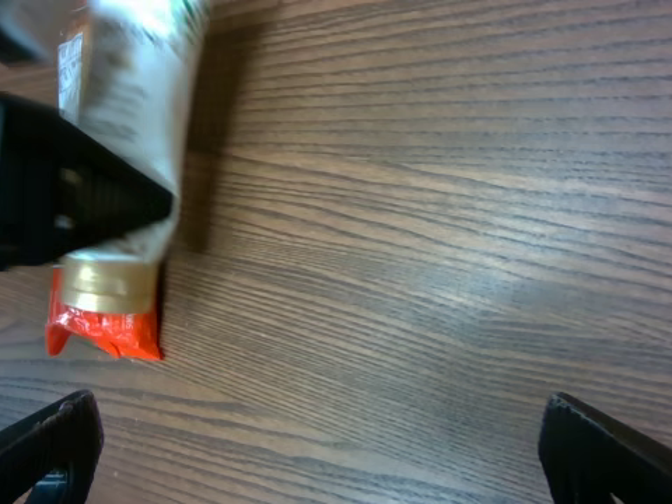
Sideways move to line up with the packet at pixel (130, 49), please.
left 10.3 centimeters
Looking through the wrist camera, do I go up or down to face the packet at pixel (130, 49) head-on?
up
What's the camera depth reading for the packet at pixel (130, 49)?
24.5 centimeters
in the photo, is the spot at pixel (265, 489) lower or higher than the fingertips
lower
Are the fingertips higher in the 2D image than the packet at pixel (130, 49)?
no
